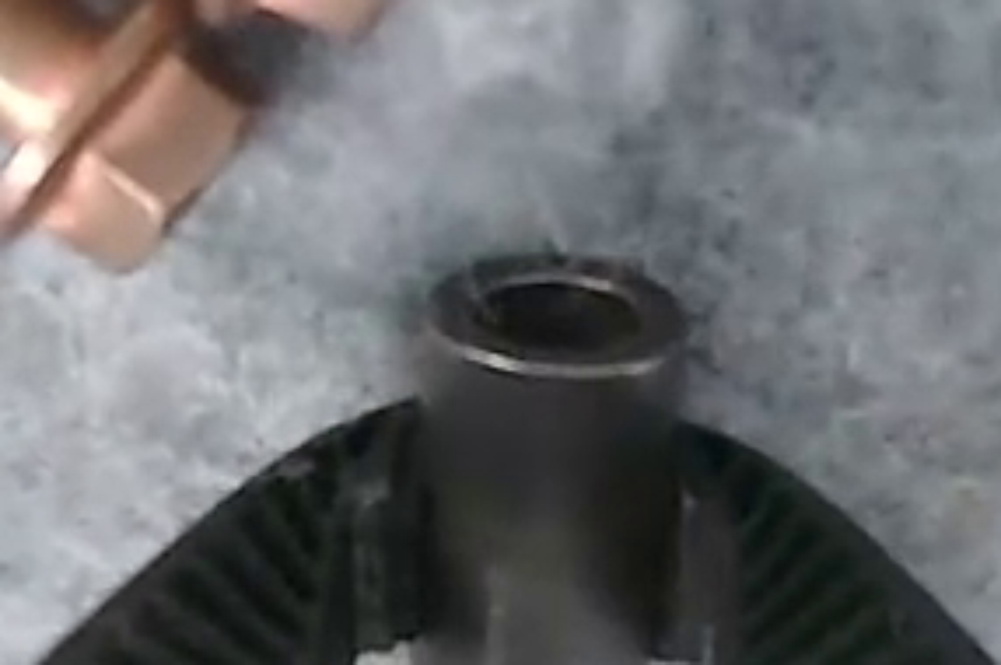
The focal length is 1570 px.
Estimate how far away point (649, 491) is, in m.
0.110
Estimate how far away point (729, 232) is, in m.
0.115
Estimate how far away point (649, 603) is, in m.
0.115
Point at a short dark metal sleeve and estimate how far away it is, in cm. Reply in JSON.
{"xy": [551, 355], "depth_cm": 10.3}
